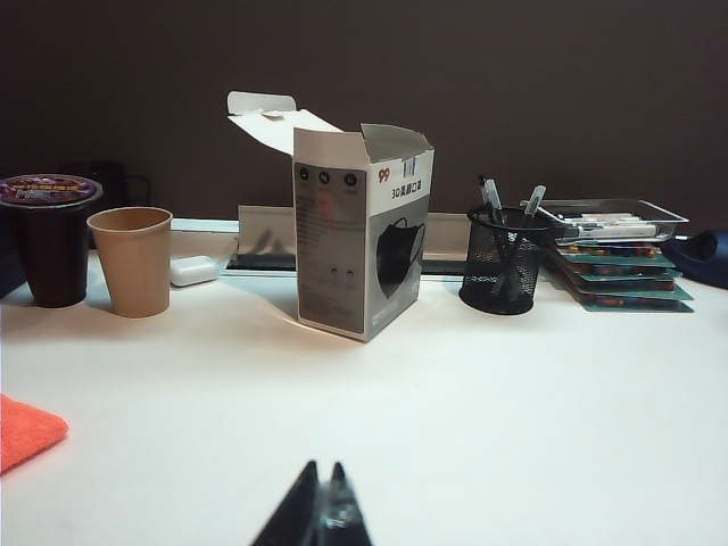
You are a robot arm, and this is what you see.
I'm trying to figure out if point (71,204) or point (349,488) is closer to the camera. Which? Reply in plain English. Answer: Point (349,488), it seems.
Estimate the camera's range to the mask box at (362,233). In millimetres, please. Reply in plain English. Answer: Close to 449 millimetres.
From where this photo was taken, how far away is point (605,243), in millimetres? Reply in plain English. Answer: Close to 633 millimetres.
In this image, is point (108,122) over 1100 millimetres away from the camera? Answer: no
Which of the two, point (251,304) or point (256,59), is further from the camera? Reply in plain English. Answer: point (256,59)
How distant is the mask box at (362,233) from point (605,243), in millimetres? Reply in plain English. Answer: Roughly 346 millimetres.
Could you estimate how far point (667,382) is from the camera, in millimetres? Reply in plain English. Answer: Its depth is about 456 millimetres.
